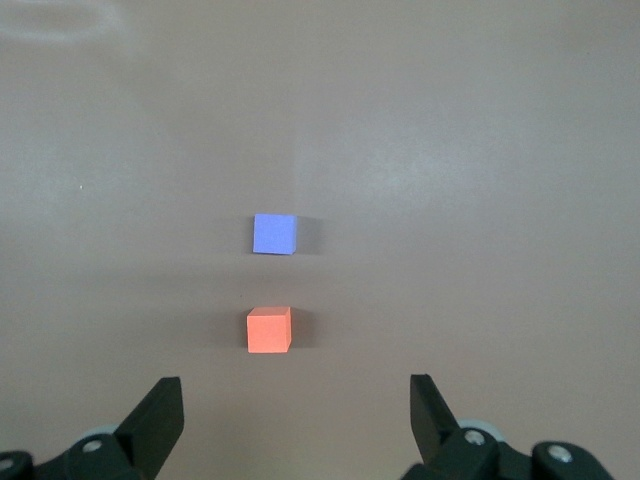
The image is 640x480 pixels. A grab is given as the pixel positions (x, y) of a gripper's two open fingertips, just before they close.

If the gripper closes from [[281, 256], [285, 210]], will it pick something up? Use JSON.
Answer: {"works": true}

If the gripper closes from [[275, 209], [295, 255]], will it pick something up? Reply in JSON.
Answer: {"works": true}

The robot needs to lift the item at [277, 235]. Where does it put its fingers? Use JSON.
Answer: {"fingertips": [[252, 231], [302, 235]]}

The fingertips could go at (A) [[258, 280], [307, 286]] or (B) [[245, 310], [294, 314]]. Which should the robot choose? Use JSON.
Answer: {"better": "B", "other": "misses"}

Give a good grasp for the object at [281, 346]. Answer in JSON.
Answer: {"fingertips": [[243, 324], [296, 322]]}

